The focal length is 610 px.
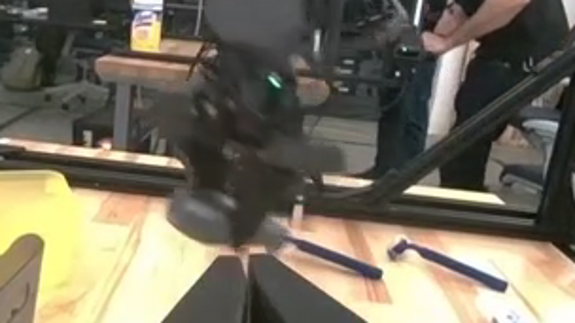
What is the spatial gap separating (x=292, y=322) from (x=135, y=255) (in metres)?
0.532

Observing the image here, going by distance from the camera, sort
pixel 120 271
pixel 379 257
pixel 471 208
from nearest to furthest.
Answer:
pixel 120 271 < pixel 379 257 < pixel 471 208

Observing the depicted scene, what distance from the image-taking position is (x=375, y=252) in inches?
26.71

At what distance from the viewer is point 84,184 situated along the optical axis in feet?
2.486

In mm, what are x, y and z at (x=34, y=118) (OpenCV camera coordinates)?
(-1737, -301, 4009)

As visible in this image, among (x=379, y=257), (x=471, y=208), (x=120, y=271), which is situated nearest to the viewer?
(x=120, y=271)

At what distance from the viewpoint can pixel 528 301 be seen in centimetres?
61.9

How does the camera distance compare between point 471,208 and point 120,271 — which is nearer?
point 120,271

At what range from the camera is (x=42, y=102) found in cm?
432.0

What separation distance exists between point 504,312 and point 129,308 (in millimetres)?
315

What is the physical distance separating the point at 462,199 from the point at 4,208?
58.3cm

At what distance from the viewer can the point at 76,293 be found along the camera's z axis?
1.636 feet

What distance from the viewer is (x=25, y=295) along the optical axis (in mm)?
375

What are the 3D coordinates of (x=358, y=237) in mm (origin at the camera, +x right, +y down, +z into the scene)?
(77, 86, 716)

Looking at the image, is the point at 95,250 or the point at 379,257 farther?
the point at 379,257

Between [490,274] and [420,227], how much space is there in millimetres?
148

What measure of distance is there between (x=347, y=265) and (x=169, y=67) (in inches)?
57.97

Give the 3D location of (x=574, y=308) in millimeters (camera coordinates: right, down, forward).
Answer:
(264, 139, 616)

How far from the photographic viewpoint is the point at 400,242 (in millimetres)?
691

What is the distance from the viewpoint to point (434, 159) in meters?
0.784

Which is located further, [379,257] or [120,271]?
[379,257]

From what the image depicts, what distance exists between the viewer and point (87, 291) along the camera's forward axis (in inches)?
19.75
